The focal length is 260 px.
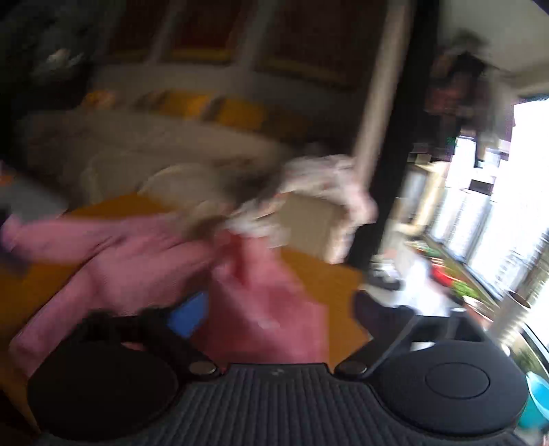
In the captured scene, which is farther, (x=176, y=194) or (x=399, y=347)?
(x=176, y=194)

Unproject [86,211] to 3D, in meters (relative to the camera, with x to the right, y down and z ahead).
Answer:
(-0.361, -0.042, 0.386)

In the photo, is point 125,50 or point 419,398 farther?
point 125,50

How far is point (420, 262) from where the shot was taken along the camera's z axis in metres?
2.631

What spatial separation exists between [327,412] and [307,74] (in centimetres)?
190.9

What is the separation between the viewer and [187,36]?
1567 mm

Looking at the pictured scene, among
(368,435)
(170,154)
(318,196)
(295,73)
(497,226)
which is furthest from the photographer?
(497,226)

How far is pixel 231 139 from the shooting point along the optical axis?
5.074ft

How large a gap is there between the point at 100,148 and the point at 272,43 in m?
1.385

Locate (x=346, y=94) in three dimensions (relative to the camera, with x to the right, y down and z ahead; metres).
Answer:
(0.478, -0.955, 1.536)

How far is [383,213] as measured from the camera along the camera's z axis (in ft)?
4.576

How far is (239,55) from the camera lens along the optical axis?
1.583 meters

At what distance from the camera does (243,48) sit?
1556mm

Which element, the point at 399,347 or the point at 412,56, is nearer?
the point at 399,347

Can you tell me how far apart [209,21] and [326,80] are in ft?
3.643

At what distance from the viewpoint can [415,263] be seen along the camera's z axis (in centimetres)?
253.0

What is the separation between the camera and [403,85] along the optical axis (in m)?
1.119

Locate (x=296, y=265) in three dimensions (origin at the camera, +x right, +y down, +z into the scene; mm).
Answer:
(35, 59, 459)

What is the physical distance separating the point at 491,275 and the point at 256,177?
2411 millimetres

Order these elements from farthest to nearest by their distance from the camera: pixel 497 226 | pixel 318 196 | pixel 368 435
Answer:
pixel 497 226 > pixel 318 196 > pixel 368 435

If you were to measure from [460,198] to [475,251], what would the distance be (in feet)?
3.139

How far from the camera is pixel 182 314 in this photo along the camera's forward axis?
0.332 feet

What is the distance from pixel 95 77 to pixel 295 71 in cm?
208.7
